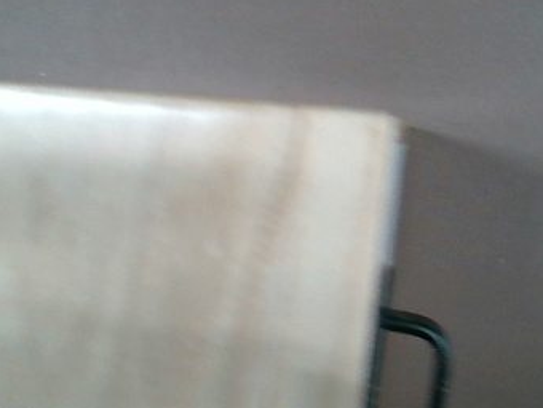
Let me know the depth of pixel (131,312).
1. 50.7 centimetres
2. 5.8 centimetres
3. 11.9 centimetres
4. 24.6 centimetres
4. 24.6 centimetres
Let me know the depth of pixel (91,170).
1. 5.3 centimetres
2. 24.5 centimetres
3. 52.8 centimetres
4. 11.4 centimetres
2. 24.5 centimetres
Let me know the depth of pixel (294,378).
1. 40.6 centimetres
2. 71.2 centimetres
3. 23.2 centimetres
3. 23.2 centimetres
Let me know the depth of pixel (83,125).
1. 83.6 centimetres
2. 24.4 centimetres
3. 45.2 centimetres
2. 24.4 centimetres
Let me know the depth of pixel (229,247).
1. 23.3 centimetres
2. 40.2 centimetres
1. 23.3 centimetres
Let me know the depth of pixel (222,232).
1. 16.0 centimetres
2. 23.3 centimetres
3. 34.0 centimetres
2. 23.3 centimetres
